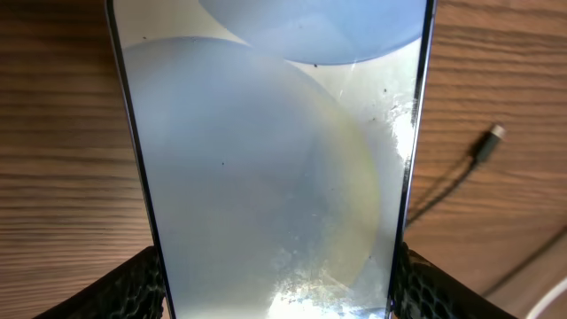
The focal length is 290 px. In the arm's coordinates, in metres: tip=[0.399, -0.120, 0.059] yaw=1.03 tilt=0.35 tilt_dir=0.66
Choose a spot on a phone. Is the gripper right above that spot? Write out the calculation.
Phone: pixel (272, 85)
Where the gripper would land: (281, 261)
Gap right in the picture ~ 0.000 m
Gap up in the picture ~ 0.056 m
Picture right, in the arm's axes = (cos(yaw), sin(yaw)) = (cos(1.03), sin(1.03)) = (0.515, 0.857)
Picture up, in the arm's axes = (-sin(yaw), cos(yaw)) = (-0.857, 0.515)
Move = gap right * picture right + gap up * picture up = 0.000 * (0.515, 0.857) + 0.056 * (-0.857, 0.515) = (-0.048, 0.029) m
Goal = tip + move = (0.399, -0.120) + (-0.048, 0.029) = (0.351, -0.091) m
Length of the move = sqrt((-0.048)**2 + 0.029**2) = 0.056 m
Lined up (within 0.02 m)? 0.056 >= 0.02, so no
